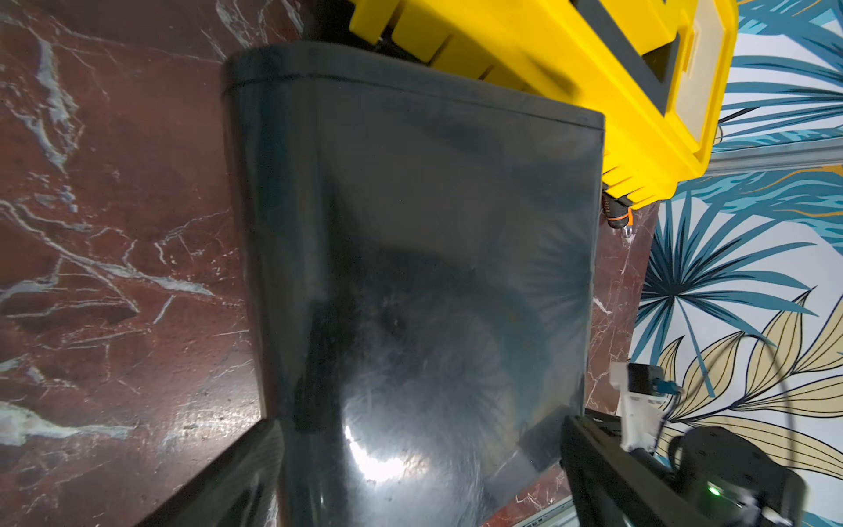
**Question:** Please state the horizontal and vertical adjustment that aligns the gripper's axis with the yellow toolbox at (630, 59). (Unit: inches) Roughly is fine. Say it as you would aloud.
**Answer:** Right five inches; up four inches

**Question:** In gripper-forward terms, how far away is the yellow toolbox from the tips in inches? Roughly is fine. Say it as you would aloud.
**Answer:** Six inches

